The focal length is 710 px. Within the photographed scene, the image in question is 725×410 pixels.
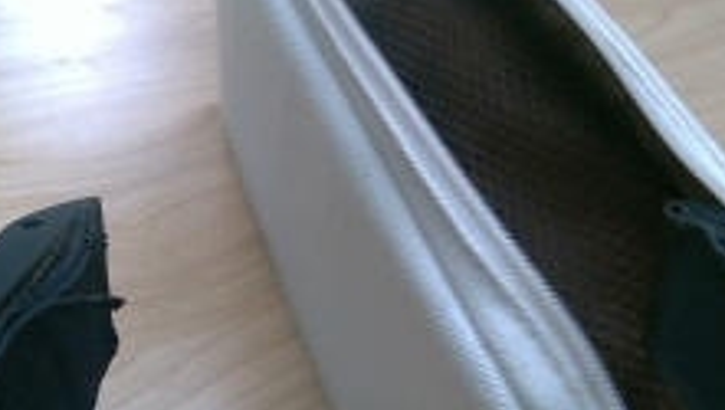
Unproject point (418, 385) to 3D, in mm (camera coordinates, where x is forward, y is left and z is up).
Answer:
(124, -9, -31)

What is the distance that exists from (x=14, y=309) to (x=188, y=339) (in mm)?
143

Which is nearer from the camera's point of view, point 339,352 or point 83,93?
point 339,352

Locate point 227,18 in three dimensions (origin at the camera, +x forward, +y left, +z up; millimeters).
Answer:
(213, 41, 56)

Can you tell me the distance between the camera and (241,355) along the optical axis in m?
0.210

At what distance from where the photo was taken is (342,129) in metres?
0.145

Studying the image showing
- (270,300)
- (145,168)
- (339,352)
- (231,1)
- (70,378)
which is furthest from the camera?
(145,168)

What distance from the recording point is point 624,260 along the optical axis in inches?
6.67

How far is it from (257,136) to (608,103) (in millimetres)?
100

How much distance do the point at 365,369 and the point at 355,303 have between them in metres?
0.017

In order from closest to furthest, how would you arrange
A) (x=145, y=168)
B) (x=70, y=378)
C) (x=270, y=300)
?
(x=70, y=378), (x=270, y=300), (x=145, y=168)

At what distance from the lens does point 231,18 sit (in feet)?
0.689

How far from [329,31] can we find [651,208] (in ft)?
0.271

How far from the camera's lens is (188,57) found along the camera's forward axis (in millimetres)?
299

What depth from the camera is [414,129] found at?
0.442ft

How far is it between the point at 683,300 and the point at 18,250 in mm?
82

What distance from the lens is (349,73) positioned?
0.477 ft

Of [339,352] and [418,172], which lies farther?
[339,352]

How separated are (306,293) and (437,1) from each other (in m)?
0.089

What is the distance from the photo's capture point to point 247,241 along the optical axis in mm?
240

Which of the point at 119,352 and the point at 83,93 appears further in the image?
the point at 83,93

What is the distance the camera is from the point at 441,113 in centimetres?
19.9

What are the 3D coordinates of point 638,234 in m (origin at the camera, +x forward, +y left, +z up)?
(0.168, -0.063, -0.007)
